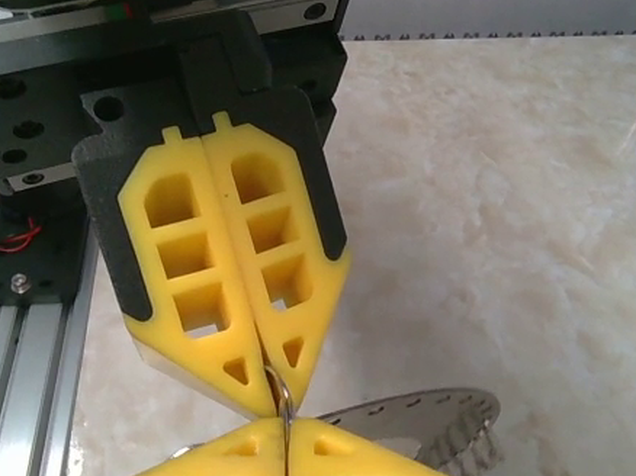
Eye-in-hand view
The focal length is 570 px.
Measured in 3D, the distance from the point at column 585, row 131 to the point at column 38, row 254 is 50.0cm.
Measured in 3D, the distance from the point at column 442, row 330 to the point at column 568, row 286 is 10.8cm.
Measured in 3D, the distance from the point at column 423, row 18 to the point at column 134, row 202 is 68.6cm.
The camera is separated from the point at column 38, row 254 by 40.0cm.
